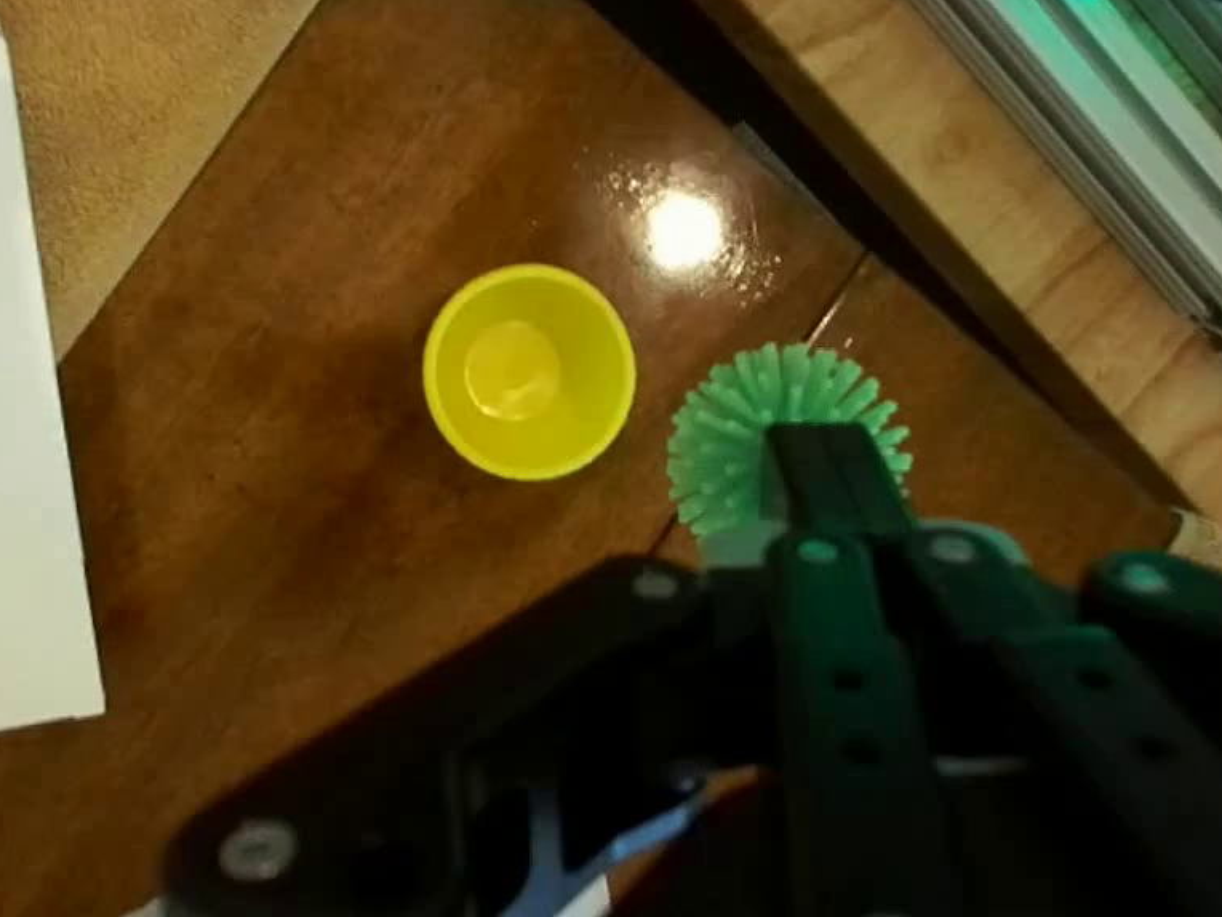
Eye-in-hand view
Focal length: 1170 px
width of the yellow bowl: 6 cm.
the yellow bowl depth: 35 cm.
